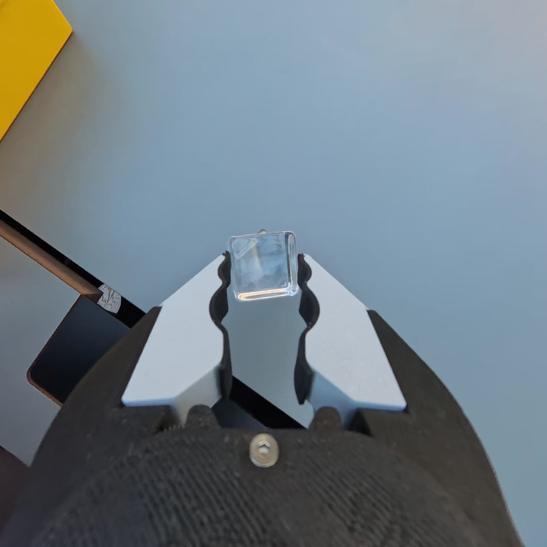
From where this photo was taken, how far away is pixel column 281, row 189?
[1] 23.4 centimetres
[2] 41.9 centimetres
1

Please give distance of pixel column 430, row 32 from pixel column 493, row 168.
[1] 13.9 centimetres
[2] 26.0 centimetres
1

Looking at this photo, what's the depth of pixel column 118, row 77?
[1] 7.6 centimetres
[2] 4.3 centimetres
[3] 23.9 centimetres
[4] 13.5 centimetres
3

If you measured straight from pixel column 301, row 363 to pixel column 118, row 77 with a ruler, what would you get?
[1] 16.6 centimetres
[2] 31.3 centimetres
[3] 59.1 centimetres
2

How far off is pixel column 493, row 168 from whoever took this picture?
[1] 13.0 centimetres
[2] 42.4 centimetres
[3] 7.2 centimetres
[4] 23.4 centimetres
4

